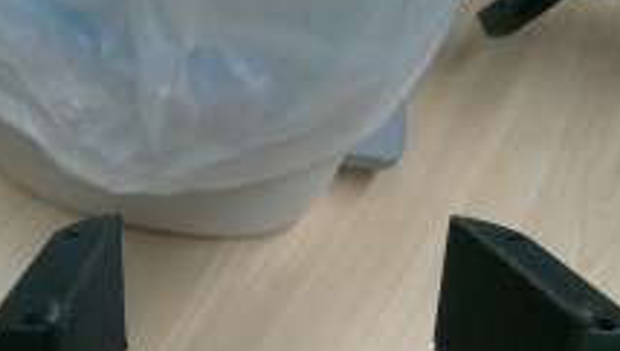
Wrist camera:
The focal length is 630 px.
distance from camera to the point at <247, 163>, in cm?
around 20.7 centimetres
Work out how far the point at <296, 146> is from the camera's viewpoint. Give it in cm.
around 20.9 centimetres
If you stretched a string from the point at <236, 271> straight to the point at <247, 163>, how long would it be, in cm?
around 10.1 centimetres
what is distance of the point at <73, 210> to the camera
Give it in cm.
around 29.1 centimetres
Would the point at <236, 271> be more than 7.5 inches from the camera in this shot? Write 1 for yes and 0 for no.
1
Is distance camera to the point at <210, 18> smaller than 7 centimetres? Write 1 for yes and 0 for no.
0
